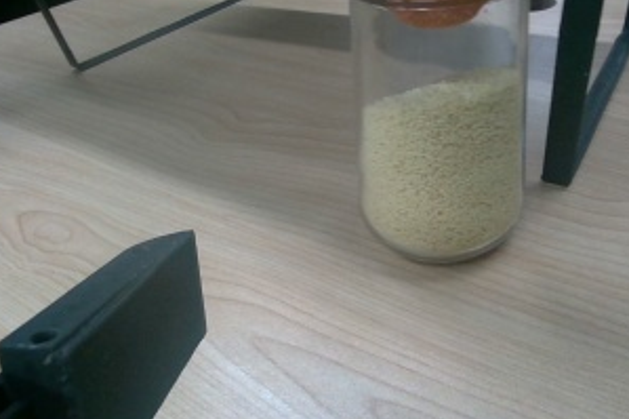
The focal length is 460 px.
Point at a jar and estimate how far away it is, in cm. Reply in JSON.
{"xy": [438, 11], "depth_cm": 12.0}
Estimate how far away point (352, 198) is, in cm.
21.5
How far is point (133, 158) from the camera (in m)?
0.261
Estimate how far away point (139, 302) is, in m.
0.070
